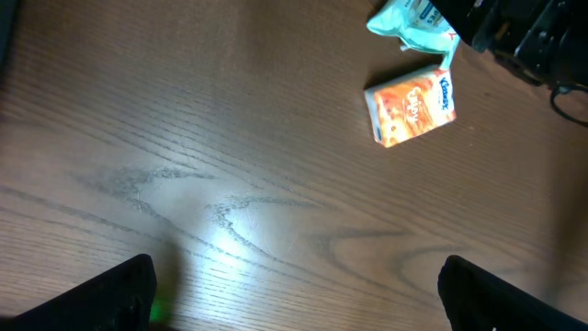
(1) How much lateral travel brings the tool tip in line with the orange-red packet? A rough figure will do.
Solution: 101 millimetres right
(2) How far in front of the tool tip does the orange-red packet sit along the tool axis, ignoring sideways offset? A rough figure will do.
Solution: 185 millimetres
